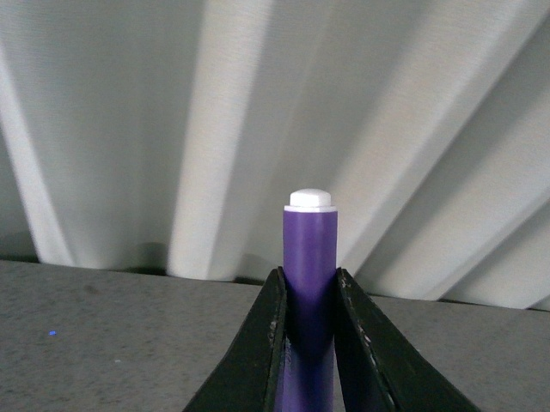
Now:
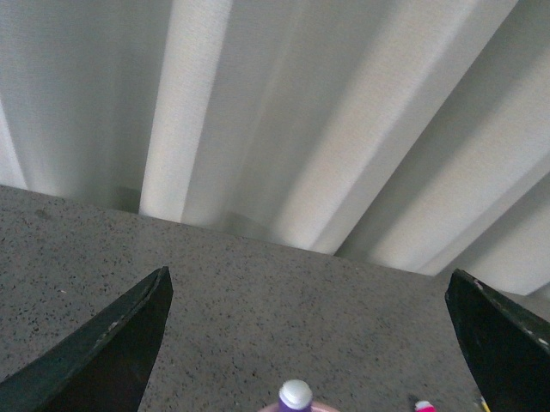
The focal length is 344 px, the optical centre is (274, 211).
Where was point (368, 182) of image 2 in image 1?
[368, 235]
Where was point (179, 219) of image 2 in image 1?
[205, 275]
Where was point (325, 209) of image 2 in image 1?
hidden
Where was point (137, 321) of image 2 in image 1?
on the gripper
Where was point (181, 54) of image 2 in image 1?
[199, 162]
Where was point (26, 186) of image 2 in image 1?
[72, 263]
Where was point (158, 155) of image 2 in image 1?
[183, 232]
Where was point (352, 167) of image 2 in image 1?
[353, 227]
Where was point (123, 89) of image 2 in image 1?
[148, 179]
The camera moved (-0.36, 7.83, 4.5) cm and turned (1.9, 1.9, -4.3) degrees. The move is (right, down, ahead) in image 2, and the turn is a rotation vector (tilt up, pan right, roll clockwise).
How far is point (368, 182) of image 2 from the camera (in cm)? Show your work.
In image 1: (368, 235)
Lens distortion: small
With the camera's turn undone = (368, 235) rotated by (-1.9, -1.9, 4.3) degrees = (354, 253)
Shift in y = 253 - 182 = 71 px
Pixels from centre = 253 - 211 = 42 px
Depth = (focal length × move down - pixels from centre × move ahead) / shift = (344 × 7.83 - 42 × 4.5) / 71 = (2693.52 - 189) / 71 = 2504.52 / 71 = 35.3 cm
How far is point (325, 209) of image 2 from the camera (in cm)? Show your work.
In image 1: hidden, so can't triangulate
Depth by eye ≈ 37.1 cm
